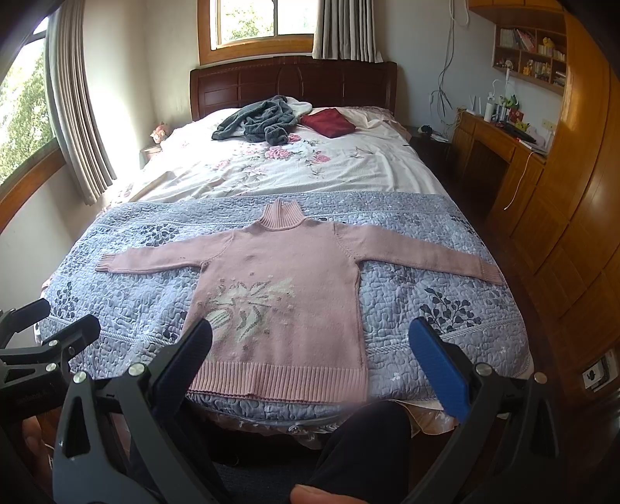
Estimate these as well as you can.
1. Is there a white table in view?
no
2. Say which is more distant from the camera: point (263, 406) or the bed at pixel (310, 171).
the bed at pixel (310, 171)
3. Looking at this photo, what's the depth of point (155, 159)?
around 4.2 feet
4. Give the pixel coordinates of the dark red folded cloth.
(329, 122)
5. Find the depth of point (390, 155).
around 4.0 feet
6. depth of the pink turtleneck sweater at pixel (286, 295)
around 1.9 feet
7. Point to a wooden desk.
(500, 147)
